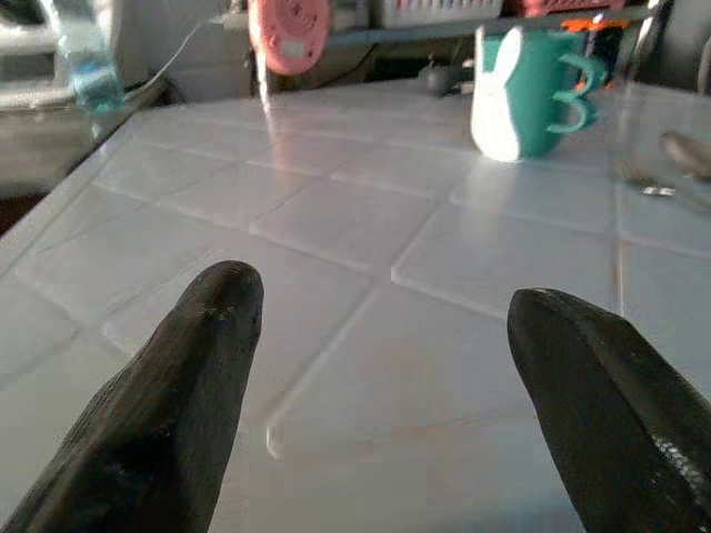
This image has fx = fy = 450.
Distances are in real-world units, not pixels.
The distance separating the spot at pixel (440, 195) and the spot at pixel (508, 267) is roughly ten centimetres.
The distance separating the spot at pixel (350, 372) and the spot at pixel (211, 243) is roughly fifteen centimetres.
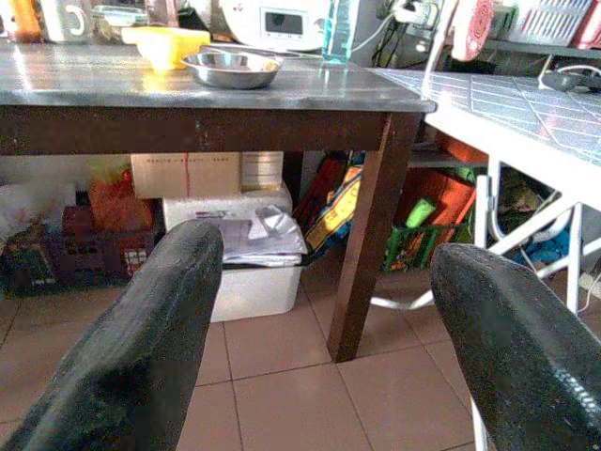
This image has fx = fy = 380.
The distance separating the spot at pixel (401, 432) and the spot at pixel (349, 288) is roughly thirty-six centimetres.
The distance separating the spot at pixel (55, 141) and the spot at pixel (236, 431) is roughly seventy centimetres.
